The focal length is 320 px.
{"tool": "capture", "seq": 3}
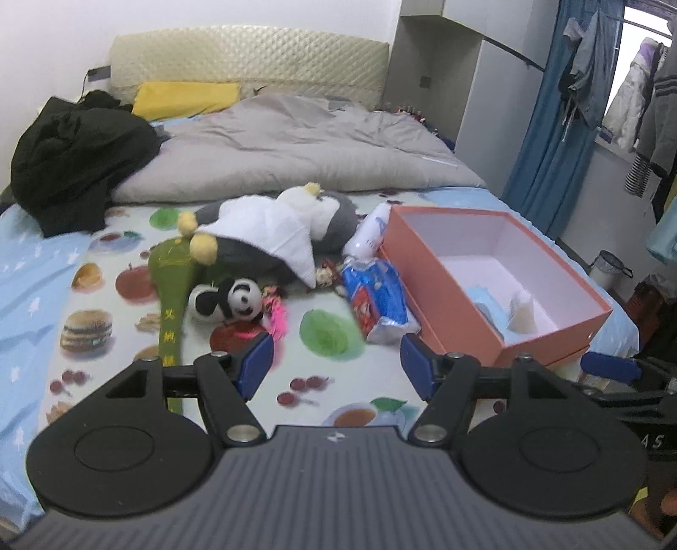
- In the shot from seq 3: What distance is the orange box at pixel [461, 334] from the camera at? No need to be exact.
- 37 centimeters
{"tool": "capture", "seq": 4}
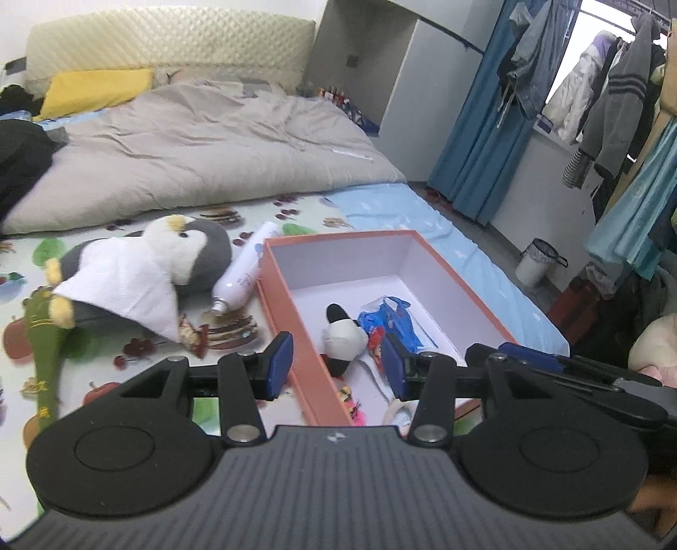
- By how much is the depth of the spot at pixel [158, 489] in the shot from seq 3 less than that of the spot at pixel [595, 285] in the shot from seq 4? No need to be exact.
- 120 centimeters
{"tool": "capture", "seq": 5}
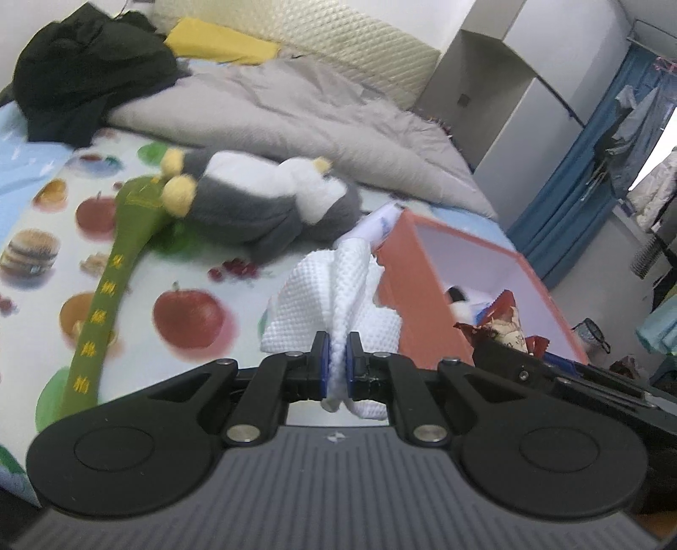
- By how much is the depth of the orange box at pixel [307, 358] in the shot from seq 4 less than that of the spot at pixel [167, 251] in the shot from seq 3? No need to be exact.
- 10 centimeters
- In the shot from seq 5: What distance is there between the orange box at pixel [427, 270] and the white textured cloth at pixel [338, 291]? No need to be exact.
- 25 centimeters
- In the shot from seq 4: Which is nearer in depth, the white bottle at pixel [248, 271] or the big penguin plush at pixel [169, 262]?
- the big penguin plush
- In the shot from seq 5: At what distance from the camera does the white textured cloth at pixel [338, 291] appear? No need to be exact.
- 16 centimeters
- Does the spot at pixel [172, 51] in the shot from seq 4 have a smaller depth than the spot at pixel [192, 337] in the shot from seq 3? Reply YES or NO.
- NO
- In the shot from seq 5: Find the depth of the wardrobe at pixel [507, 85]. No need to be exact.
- 162 centimeters
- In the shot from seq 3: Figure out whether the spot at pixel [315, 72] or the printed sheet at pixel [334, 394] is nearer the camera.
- the printed sheet at pixel [334, 394]
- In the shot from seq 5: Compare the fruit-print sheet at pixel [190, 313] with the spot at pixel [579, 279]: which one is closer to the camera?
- the fruit-print sheet at pixel [190, 313]
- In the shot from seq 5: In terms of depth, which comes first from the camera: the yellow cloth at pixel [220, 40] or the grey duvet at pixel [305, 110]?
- the grey duvet
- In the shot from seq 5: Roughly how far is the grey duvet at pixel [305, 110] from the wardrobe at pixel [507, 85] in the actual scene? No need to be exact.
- 164 centimeters
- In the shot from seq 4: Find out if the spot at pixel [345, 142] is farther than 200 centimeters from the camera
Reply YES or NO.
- NO
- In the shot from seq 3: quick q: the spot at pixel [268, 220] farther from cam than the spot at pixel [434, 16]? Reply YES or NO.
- NO
